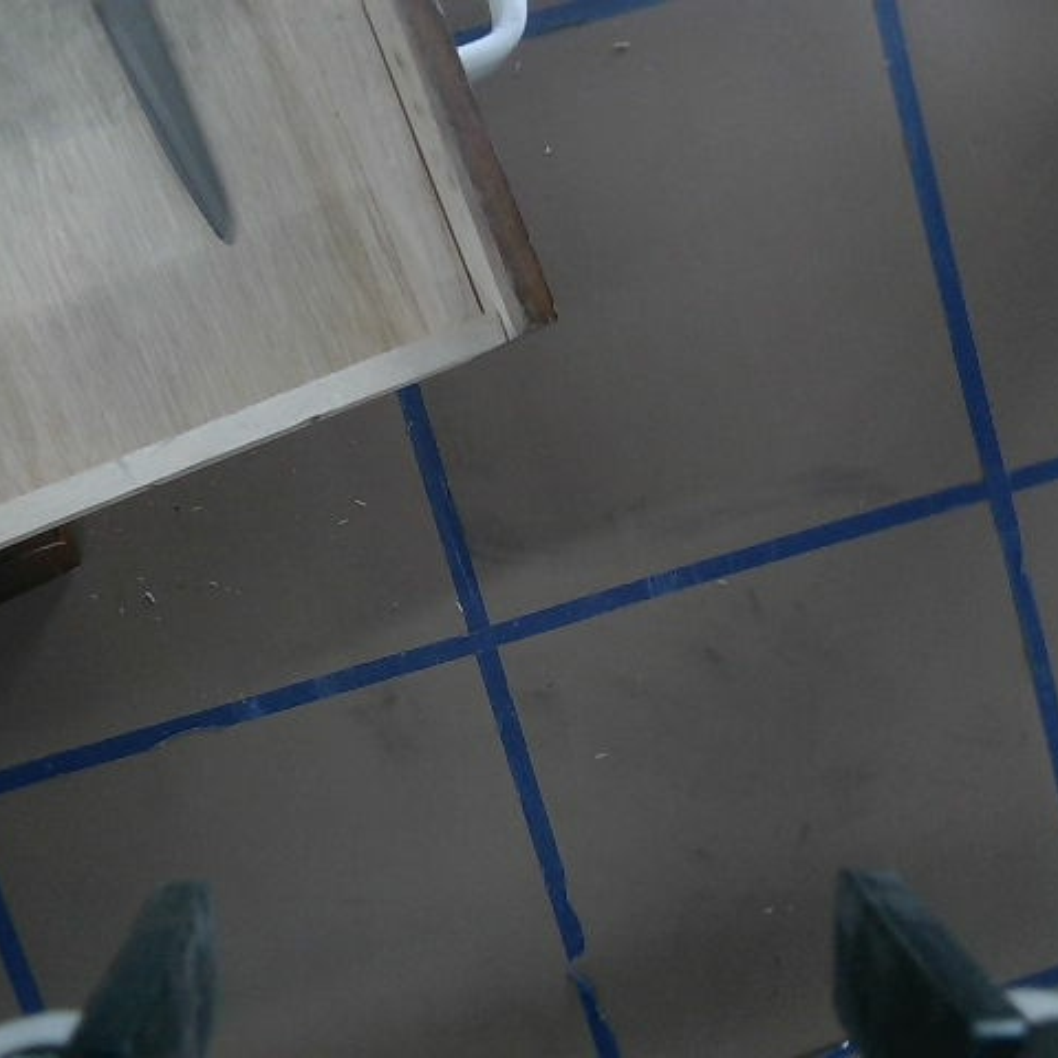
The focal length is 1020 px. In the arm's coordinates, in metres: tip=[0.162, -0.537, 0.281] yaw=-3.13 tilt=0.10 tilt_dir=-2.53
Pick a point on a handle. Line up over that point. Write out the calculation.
Handle: at (488, 49)
Spot straight below the gripper: (422, 633)
Error right in the image ≈ 0.015 m
Error up in the image ≈ 0.190 m
Image right, in the arm's axes = (cos(yaw), sin(yaw)) = (cos(-3.13), sin(-3.13)) = (-1.000, -0.012)
Image up, in the arm's axes = (-sin(yaw), cos(yaw)) = (0.012, -1.000)
Move = error right × image right + error up × image up = 0.015 × (-1.000, -0.012) + 0.190 × (0.012, -1.000) = (-0.013, -0.190) m
Goal = tip + move = (0.162, -0.537) + (-0.013, -0.190) = (0.149, -0.727) m
Distance to move = √((-0.013)² + (-0.190)²) = 0.190 m
Already lined up (within 0.02 m)? 0.190 ≥ 0.02, so no
